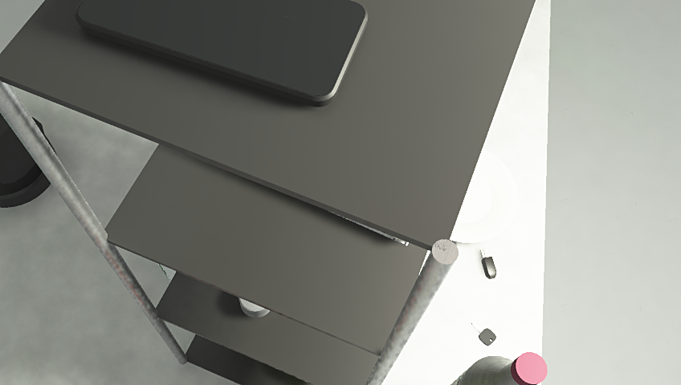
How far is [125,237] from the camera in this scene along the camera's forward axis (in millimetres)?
517

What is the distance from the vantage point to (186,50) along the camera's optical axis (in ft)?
1.082

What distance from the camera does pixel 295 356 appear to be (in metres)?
0.693

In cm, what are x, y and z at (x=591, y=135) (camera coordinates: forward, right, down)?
(200.7, 76.6, -17.3)

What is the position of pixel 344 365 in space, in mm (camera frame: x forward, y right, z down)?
(692, 4, 182)

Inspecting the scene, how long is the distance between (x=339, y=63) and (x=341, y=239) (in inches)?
8.68

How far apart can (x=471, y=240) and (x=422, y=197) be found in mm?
699

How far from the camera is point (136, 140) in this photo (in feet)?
3.438

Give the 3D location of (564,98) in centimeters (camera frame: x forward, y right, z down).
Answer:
(206.6, 70.5, -29.6)

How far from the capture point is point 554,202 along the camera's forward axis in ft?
6.216

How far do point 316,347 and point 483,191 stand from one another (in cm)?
45.5

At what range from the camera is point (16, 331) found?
0.901m

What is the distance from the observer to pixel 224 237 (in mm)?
522

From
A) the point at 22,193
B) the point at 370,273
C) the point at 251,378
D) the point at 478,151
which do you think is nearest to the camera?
the point at 478,151

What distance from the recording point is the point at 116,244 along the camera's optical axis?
1.685 ft

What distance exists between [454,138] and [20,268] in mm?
815

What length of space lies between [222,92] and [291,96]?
0.114 feet

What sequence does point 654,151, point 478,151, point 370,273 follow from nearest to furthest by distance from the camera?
point 478,151, point 370,273, point 654,151

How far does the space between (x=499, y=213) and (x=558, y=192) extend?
977 mm

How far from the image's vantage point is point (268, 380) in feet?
2.907

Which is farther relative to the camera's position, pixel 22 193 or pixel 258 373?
pixel 22 193

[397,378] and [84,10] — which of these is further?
[397,378]

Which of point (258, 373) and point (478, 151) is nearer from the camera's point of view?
point (478, 151)
